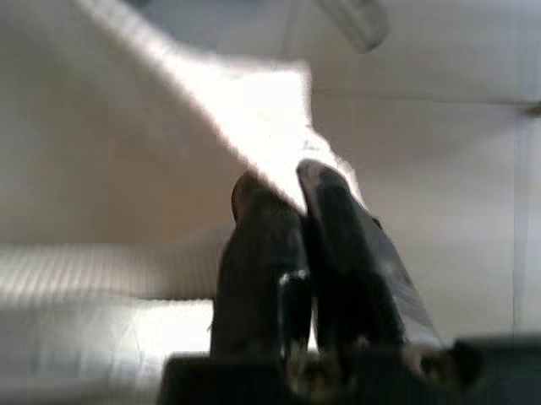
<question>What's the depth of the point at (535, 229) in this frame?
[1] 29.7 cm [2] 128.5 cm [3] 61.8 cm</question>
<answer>[3] 61.8 cm</answer>
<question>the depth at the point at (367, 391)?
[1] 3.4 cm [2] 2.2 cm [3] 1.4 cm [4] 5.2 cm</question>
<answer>[4] 5.2 cm</answer>
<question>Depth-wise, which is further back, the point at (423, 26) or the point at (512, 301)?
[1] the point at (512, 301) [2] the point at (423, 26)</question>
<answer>[2] the point at (423, 26)</answer>
